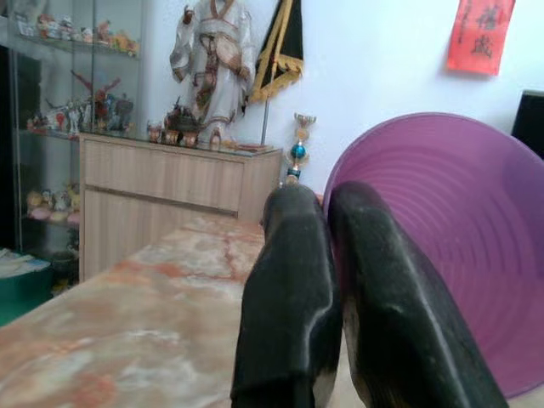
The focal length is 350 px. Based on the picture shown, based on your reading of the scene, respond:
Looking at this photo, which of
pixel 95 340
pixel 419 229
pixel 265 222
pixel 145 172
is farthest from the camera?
pixel 145 172

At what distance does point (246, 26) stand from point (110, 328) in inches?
50.17

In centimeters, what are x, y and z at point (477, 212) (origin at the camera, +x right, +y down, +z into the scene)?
(7.6, 0.4, 12.5)

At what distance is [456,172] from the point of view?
0.397ft

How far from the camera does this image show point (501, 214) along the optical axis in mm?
119

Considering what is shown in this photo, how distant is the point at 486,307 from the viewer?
4.62 inches

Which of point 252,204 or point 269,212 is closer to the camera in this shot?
point 269,212

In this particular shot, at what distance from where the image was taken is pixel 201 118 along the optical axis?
4.364ft

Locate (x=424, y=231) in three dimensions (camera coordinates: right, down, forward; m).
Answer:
(0.062, 0.012, 0.138)

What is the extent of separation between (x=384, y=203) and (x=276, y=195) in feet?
0.091

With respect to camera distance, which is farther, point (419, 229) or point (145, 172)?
point (145, 172)

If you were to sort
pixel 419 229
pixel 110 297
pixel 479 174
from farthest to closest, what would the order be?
pixel 110 297 → pixel 419 229 → pixel 479 174

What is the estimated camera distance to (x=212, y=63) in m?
1.288

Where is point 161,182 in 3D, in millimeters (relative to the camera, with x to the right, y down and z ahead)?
(-355, -63, 1079)

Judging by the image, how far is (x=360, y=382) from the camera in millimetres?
69

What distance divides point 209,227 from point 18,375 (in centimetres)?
54.7

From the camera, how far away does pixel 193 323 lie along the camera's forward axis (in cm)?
46.2

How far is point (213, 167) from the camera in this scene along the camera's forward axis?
3.393 feet

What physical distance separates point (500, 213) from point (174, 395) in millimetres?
341

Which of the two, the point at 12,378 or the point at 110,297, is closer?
the point at 12,378

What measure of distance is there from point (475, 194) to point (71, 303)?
512 millimetres

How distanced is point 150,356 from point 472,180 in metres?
0.387

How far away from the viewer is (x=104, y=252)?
1.178m
